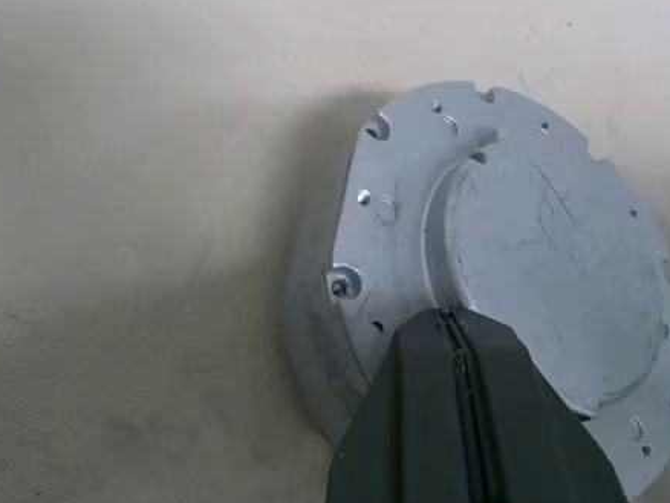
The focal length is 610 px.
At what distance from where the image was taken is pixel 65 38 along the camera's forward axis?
0.430 feet

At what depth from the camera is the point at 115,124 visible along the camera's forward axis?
0.421 ft

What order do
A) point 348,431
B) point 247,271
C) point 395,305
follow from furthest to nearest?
point 247,271, point 395,305, point 348,431

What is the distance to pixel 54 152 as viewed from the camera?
12.1 cm

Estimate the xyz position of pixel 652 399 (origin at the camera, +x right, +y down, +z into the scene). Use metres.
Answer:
(0.066, 0.031, 0.120)

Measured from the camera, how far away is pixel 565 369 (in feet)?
0.35

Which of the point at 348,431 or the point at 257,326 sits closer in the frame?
the point at 348,431

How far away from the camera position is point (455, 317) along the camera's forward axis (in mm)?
90

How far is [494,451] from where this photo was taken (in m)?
0.06

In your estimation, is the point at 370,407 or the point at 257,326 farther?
the point at 257,326

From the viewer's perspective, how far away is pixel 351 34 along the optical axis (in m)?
0.17

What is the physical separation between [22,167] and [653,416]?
5.24 inches

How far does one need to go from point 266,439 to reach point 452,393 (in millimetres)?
58

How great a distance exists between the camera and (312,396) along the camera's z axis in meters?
0.11

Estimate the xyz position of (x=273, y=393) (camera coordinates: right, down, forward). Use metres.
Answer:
(-0.012, 0.028, 0.119)

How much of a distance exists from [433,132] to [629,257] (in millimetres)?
54

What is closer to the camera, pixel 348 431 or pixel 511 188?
pixel 348 431

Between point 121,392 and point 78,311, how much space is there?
1.6 centimetres

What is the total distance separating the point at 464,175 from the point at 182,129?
0.06m

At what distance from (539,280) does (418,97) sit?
45mm

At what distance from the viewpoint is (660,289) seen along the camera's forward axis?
0.444 ft

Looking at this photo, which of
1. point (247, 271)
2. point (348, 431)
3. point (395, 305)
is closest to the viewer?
point (348, 431)

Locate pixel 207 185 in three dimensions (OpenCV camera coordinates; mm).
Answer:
(-27, -14, 130)
